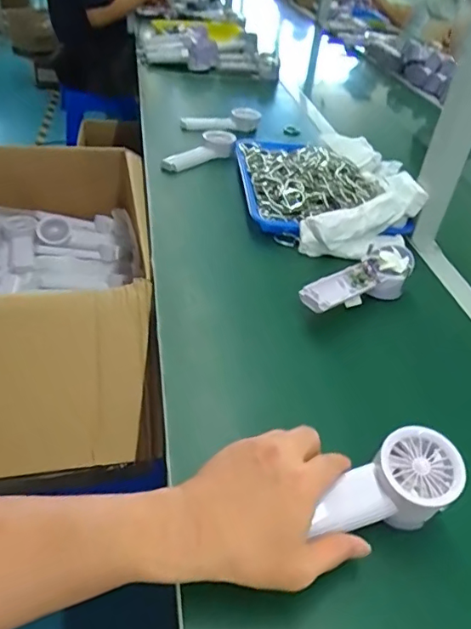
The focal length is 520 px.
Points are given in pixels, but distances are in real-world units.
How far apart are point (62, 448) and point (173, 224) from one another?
364mm

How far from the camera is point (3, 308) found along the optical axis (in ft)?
2.039

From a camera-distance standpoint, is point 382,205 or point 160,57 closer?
point 382,205

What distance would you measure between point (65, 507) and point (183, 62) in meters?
1.337

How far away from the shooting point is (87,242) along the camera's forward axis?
1016 mm

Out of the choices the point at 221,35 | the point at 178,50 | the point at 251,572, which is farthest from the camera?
the point at 221,35

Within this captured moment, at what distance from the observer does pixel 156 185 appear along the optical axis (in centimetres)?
88.3

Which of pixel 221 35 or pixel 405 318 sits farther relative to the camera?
pixel 221 35

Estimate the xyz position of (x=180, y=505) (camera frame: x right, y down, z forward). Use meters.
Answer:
(-0.036, 0.126, 0.343)

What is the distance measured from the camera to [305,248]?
738 millimetres

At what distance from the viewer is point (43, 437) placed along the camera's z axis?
753 mm

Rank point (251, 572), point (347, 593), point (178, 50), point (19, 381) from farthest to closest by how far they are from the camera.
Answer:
point (178, 50) → point (19, 381) → point (347, 593) → point (251, 572)

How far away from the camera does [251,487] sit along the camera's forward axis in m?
0.348

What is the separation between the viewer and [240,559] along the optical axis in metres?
0.327

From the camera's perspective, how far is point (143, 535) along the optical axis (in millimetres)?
328

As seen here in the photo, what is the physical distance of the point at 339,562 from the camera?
1.191ft

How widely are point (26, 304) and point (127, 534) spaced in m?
0.384

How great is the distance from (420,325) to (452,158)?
8.97 inches

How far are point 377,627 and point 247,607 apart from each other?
20.0cm

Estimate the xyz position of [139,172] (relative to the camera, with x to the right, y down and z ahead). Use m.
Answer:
(-0.177, -0.259, 0.954)

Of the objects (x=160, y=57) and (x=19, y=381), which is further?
(x=160, y=57)

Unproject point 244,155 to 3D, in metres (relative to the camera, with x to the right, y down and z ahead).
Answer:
(0.016, -0.284, 0.932)

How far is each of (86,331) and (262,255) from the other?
260mm
